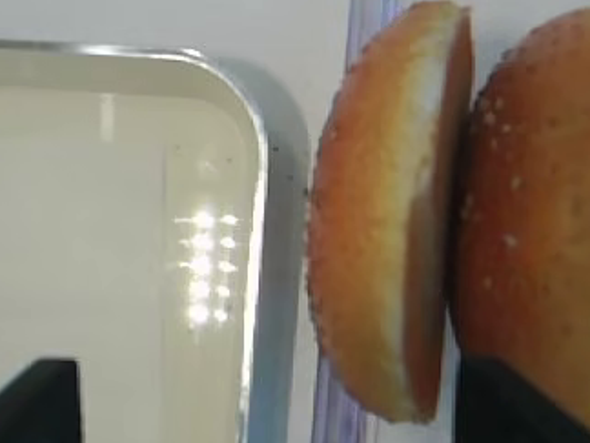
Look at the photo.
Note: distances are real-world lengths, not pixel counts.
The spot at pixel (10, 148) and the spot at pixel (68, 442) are 18.1 centimeters apart.
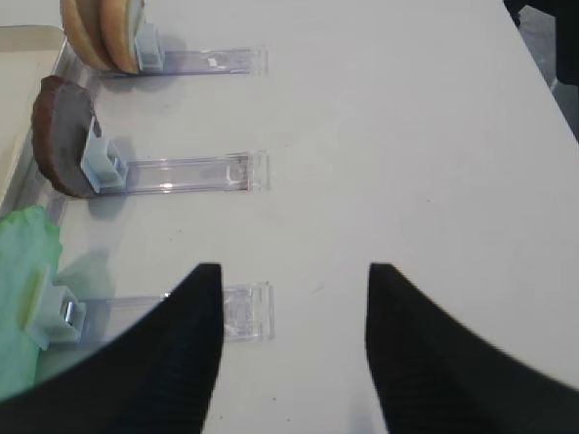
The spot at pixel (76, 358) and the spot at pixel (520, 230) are 33.3 centimeters apart.
